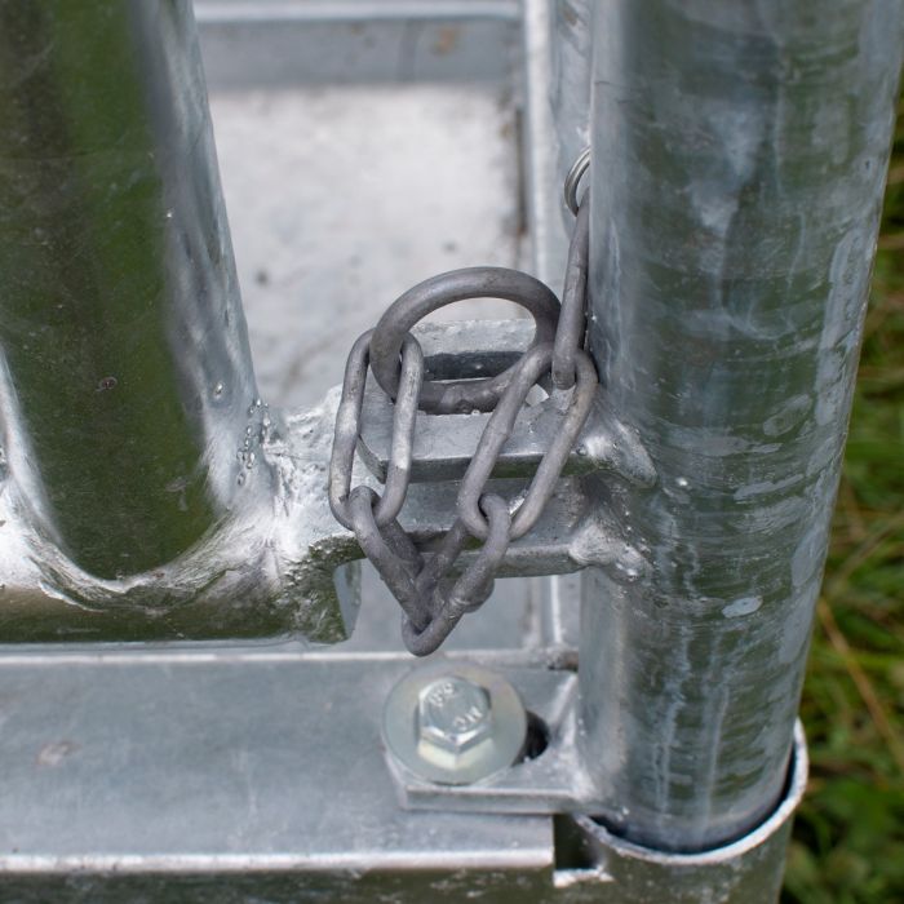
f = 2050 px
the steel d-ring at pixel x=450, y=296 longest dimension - 0.041 meters
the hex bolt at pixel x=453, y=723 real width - 0.033 meters
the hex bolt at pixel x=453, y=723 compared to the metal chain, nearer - the metal chain
